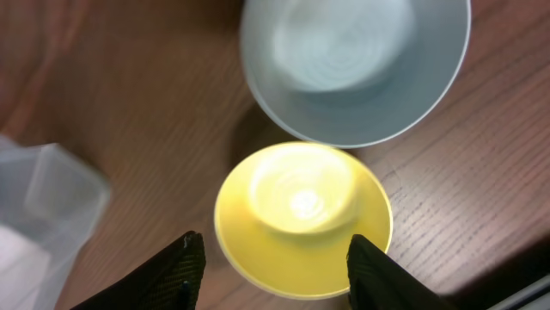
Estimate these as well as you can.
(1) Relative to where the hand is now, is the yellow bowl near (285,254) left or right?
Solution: right
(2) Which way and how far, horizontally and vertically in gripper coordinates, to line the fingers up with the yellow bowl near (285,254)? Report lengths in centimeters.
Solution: right: 1.0 cm, then down: 10.0 cm
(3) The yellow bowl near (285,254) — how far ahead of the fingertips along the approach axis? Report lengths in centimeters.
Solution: 10.3 cm
